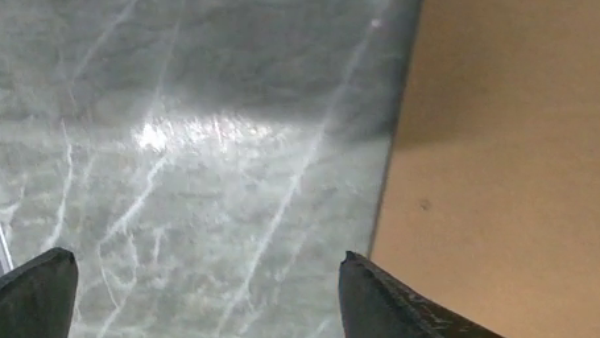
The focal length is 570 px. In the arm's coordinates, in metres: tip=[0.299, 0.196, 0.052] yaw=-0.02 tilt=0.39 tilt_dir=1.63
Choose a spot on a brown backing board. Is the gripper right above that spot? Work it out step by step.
Brown backing board: at (584, 217)
Spot straight below the gripper: (215, 182)
Gap right in the image ~ 0.124 m
Gap up in the image ~ -0.012 m
Image right, in the arm's axes = (cos(yaw), sin(yaw)) = (cos(-0.02), sin(-0.02)) = (1.000, -0.020)
Image up, in the arm's axes = (-sin(yaw), cos(yaw)) = (0.020, 1.000)
Move = gap right * image right + gap up * image up = 0.124 * (1.000, -0.020) + (-0.012) * (0.020, 1.000) = (0.124, -0.014) m
Target = tip + move = (0.299, 0.196) + (0.124, -0.014) = (0.423, 0.182) m
Length of the move = sqrt(0.124**2 + (-0.014)**2) = 0.125 m
Lined up (within 0.02 m)? 0.125 >= 0.02, so no
